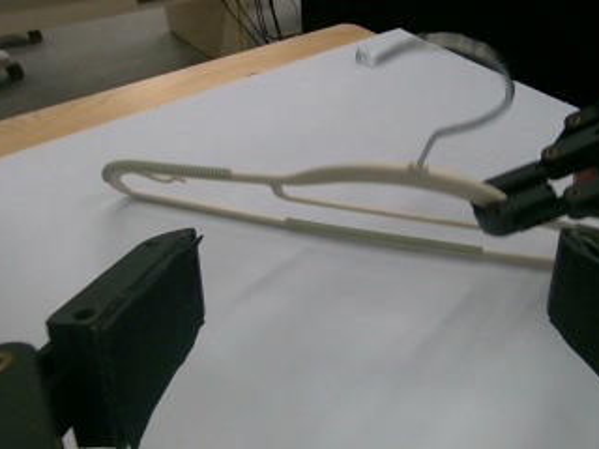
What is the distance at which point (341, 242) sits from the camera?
304 millimetres

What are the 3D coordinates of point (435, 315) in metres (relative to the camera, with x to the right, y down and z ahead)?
(0.090, 0.060, 0.262)

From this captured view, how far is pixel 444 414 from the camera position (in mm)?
218

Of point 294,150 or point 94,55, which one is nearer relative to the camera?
point 294,150

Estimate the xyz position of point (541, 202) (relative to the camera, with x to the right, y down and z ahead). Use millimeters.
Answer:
(120, -11, 191)

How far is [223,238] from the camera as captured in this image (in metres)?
0.303

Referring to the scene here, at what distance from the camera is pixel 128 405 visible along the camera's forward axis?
2.69 inches

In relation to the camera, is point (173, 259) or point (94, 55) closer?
point (173, 259)

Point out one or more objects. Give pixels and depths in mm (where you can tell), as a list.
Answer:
- grey metal hook [510,92]: 474 mm
- clothes hanger [349,173]

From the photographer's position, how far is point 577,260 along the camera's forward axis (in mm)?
77

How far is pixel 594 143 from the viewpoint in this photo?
192 mm

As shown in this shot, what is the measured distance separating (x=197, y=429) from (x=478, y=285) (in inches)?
7.93

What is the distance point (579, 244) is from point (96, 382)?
0.091 metres

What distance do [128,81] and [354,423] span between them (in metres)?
1.717

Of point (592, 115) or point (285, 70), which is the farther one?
point (285, 70)

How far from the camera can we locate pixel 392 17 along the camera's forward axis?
1211 mm

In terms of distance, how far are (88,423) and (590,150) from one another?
0.763ft

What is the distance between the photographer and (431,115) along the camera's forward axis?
43.7 cm
